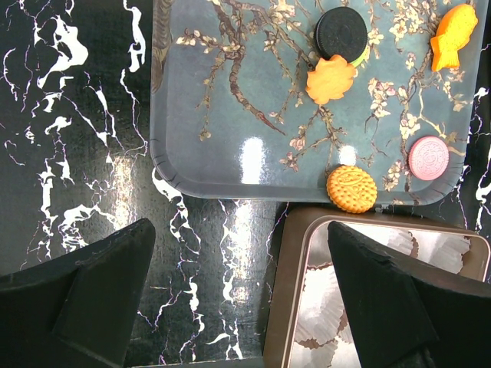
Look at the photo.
Pushing the round orange cookie rightward: does that bring it nearer the image centre?
(a) no
(b) yes
Answer: a
Which word, right or left, makes 'the round orange cookie is not to the ___ of the gripper' false from the camera's view?
(a) left
(b) right
Answer: b
